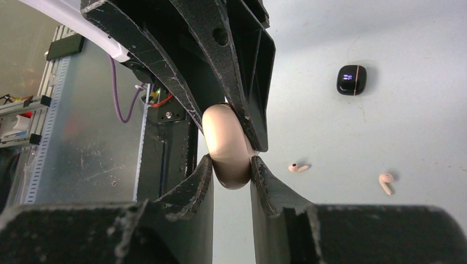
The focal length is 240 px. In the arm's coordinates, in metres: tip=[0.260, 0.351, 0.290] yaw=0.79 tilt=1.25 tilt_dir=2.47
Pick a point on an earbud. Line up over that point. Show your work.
Earbud: pixel (386, 179)
Going straight down, the gripper lands at: (234, 160)
Gap right in the image ≈ 0.144 m
Gap up in the image ≈ 0.018 m (measured in the arm's xy plane; from this camera angle, the point appears below the landing spot)
Image right, in the arm's axes = (cos(yaw), sin(yaw)) = (cos(0.79), sin(0.79)) = (0.704, 0.710)
Image up, in the arm's axes = (-sin(yaw), cos(yaw)) = (-0.710, 0.704)
Move = gap right × image right + gap up × image up = 0.144 × (0.704, 0.710) + 0.018 × (-0.710, 0.704) = (0.089, 0.115) m
Goal = tip + move = (0.260, 0.351) + (0.089, 0.115) = (0.349, 0.466) m
Length of the move = √(0.089² + 0.115²) = 0.145 m
Already lined up (within 0.02 m)? 0.145 ≥ 0.02, so no
